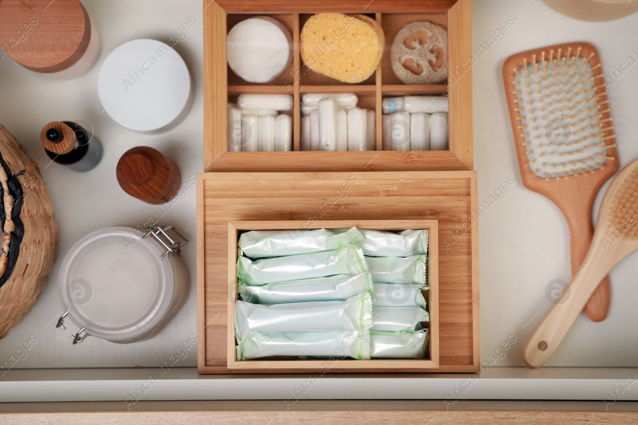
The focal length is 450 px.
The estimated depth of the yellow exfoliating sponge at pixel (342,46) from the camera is 15.7 in.
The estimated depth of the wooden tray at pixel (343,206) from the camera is 15.6 in.
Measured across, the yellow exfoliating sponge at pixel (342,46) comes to 2.9 in.
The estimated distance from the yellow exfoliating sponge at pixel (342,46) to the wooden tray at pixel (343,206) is 5.5 in.
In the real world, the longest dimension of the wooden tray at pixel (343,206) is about 9.6 in.
